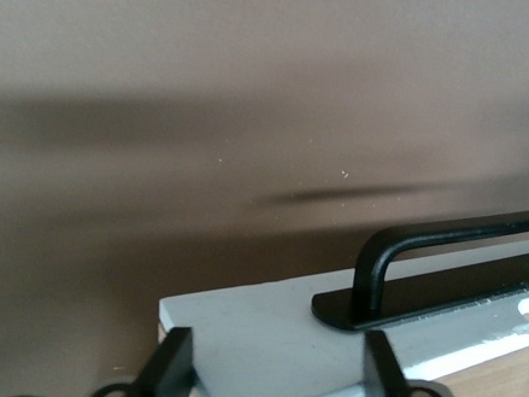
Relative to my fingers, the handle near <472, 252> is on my right.
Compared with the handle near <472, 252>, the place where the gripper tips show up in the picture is lower.
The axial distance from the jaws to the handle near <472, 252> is 9.9 centimetres.
